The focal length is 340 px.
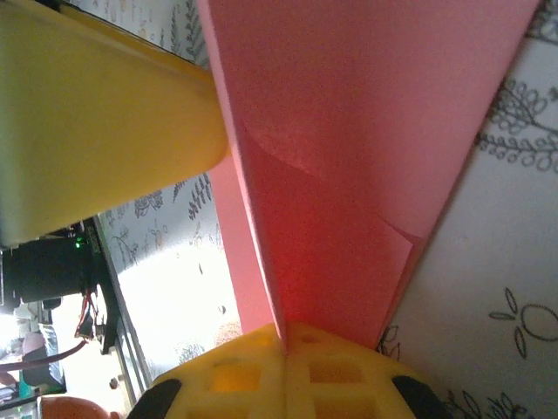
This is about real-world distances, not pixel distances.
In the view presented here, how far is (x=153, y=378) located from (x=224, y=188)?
175 mm

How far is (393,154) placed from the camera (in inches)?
2.90

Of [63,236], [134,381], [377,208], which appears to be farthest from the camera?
[63,236]

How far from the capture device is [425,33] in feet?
0.214

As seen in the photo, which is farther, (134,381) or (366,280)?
(134,381)

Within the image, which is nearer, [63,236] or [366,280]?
[366,280]

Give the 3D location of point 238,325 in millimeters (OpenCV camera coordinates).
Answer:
(-17, 45, 133)

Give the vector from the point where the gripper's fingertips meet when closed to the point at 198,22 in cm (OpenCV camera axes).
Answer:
(-3.7, -11.6, 5.2)

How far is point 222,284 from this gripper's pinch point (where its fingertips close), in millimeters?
55

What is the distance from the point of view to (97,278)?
1.067 ft

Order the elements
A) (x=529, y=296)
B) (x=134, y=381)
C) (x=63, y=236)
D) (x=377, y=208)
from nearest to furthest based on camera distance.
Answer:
1. (x=529, y=296)
2. (x=377, y=208)
3. (x=134, y=381)
4. (x=63, y=236)

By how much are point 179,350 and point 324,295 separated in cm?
13.3

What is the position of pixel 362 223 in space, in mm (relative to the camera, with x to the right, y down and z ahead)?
(19, 3, 80)

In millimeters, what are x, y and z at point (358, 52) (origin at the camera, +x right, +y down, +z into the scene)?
(17, -35, 76)

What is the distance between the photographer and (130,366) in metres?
0.280

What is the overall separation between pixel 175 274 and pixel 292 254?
11.4 cm

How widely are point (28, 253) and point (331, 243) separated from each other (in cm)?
34.8

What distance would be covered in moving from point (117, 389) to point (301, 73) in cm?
34.7

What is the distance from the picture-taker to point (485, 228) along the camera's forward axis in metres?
0.061

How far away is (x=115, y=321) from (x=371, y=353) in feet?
0.981

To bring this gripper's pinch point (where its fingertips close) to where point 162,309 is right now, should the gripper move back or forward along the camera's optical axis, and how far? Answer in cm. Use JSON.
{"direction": "forward", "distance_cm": 11.1}

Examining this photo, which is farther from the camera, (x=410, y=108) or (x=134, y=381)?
(x=134, y=381)

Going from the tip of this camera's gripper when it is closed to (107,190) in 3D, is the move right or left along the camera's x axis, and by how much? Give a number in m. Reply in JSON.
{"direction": "left", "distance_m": 0.030}

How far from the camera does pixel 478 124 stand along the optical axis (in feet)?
0.199

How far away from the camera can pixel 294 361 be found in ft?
0.225

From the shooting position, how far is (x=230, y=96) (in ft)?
0.298

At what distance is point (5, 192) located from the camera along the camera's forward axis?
48mm
